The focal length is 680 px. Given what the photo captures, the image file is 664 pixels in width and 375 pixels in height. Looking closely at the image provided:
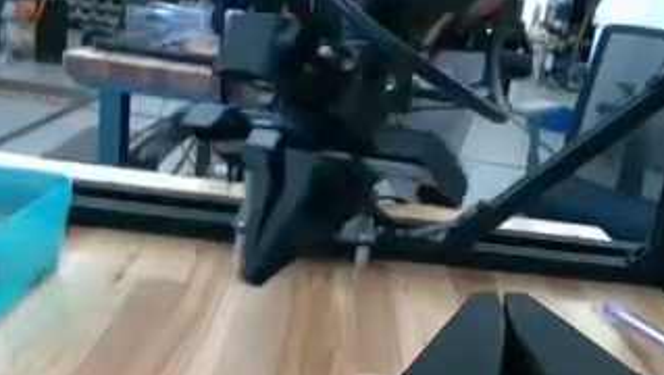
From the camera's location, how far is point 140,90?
1616 mm

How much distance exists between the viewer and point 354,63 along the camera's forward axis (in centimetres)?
33.9

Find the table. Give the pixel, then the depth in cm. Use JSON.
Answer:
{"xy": [404, 313], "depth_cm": 53.3}

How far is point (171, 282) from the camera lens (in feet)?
1.801

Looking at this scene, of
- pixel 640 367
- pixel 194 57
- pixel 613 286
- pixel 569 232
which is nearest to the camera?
pixel 640 367

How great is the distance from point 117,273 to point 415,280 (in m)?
0.242

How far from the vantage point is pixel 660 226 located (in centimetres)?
62.0

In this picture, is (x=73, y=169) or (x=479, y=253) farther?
(x=73, y=169)

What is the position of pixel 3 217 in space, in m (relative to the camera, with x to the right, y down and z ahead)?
(-0.251, 0.024, 0.573)

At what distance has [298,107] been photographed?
1.153 feet

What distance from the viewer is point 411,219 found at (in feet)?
2.181

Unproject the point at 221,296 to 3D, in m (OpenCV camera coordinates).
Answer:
(-0.081, 0.084, 0.533)

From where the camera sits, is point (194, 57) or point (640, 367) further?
point (194, 57)

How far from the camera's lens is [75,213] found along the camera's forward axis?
0.642m

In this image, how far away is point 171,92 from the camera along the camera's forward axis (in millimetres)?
1609

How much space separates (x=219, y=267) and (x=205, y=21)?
154.7cm

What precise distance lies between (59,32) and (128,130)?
140.31 inches

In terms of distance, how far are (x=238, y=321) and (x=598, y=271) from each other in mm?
357
